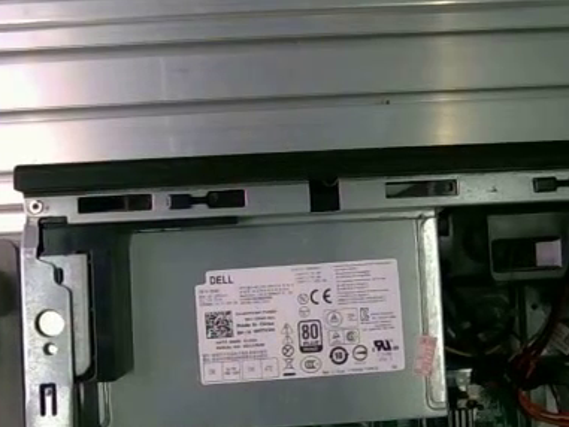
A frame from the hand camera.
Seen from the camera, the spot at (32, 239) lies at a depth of 20.3 centimeters.
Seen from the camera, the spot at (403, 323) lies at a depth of 22.3 centimeters.
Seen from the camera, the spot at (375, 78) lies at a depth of 39.7 centimeters.
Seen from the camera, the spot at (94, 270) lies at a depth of 20.5 centimeters.
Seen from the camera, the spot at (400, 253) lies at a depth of 22.5 centimeters.
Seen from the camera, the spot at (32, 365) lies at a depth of 19.7 centimeters.
